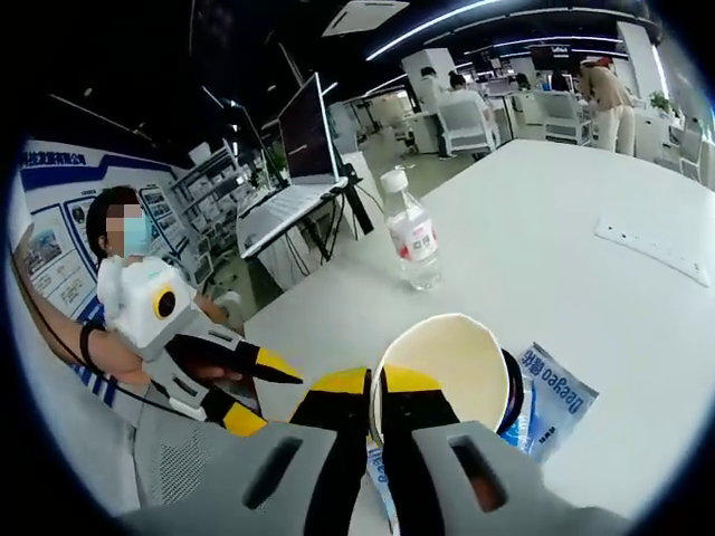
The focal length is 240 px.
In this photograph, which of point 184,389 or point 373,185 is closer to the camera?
point 184,389

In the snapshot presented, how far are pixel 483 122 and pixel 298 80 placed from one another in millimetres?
1978

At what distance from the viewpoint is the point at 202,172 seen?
3.49 m

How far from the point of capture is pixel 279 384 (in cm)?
29.3

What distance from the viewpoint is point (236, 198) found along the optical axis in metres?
3.97

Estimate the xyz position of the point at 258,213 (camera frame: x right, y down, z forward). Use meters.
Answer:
(-0.307, -0.130, 0.603)

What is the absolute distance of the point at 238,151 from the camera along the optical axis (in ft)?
11.99

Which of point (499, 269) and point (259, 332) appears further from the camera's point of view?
point (259, 332)

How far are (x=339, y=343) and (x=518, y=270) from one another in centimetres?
28.3

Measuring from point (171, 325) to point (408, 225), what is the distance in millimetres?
274

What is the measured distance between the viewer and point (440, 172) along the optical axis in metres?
2.88

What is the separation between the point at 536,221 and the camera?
1.167ft

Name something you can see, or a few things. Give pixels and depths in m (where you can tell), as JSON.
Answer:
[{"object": "blue packet", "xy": [555, 398]}, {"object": "white strip", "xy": [651, 251]}, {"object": "bottle", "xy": [411, 241], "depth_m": 0.290}]

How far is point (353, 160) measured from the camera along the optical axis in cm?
188.1

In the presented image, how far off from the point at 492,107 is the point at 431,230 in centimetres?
371.8

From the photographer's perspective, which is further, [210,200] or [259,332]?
[210,200]

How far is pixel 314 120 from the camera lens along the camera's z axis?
0.43 m

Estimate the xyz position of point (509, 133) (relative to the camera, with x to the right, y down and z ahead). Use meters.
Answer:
(2.175, -1.950, 2.760)
